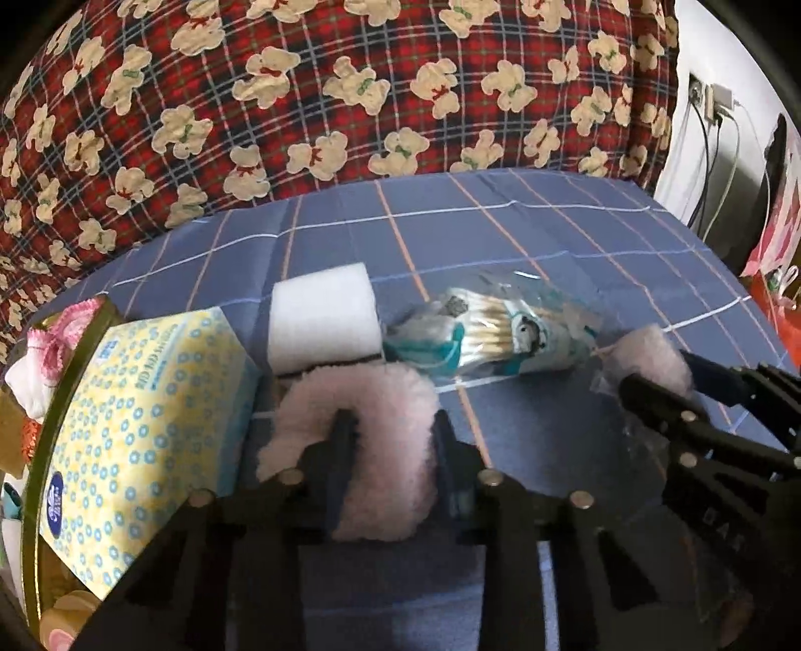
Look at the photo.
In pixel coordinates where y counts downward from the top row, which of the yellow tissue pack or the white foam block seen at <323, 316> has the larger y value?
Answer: the yellow tissue pack
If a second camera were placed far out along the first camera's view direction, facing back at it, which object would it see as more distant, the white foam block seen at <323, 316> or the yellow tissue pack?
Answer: the yellow tissue pack
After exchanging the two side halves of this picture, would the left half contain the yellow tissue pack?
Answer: no
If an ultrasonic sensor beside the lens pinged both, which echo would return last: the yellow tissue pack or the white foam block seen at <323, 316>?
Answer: the white foam block
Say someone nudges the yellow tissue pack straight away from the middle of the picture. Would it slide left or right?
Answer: left
